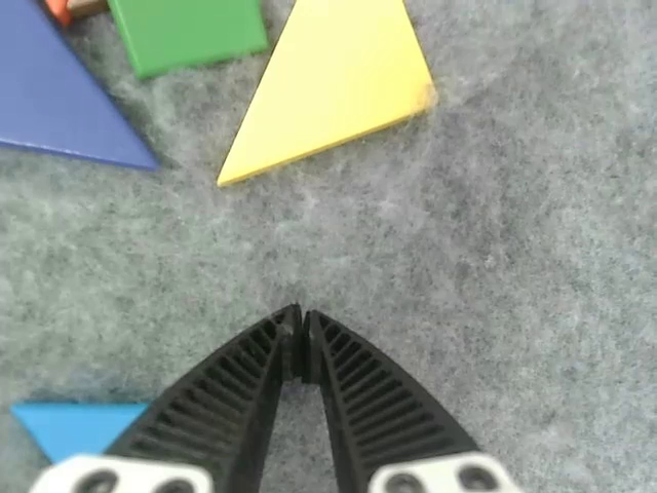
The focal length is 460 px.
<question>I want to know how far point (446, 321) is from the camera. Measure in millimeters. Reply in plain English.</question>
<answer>The camera's distance to point (446, 321) comes out to 147 millimetres.</answer>
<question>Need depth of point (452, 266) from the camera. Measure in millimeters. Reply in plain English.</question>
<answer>Point (452, 266) has a depth from the camera of 147 millimetres.</answer>
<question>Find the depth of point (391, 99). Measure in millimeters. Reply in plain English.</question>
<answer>The picture puts point (391, 99) at a depth of 141 millimetres.</answer>
